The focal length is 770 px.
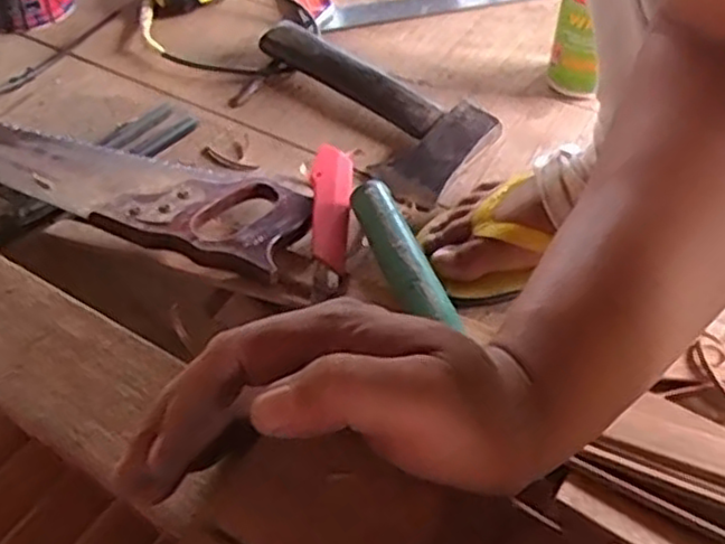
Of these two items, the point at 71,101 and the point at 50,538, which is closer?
the point at 50,538

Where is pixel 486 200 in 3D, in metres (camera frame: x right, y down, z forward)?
(0.096, -0.056, 0.606)

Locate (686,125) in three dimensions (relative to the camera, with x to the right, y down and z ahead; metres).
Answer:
(0.140, -0.064, 0.340)

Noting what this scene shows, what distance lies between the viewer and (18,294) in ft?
1.213

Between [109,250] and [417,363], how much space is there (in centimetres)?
42.2

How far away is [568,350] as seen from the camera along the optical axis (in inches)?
11.64

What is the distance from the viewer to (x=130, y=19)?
2.704 ft

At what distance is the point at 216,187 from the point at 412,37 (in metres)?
0.328

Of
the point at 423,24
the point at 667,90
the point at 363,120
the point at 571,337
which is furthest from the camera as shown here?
the point at 423,24

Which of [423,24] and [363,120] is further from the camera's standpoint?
[423,24]

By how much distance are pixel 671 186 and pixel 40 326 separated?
28.9 centimetres

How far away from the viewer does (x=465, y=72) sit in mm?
783

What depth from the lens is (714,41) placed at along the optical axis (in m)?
0.347

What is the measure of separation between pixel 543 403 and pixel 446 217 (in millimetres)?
344

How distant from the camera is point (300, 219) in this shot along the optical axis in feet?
1.995

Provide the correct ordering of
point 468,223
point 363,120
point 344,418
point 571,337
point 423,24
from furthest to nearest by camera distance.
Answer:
point 423,24, point 363,120, point 468,223, point 571,337, point 344,418

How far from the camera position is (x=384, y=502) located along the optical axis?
0.263 m

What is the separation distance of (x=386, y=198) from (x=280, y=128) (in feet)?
0.609

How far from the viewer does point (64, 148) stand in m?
0.653

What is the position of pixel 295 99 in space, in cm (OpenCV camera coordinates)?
(-6.6, -17.2, 75.3)

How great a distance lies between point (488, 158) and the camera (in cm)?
70.2

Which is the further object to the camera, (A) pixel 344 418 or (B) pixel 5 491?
(B) pixel 5 491

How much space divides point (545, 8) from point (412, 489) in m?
0.726
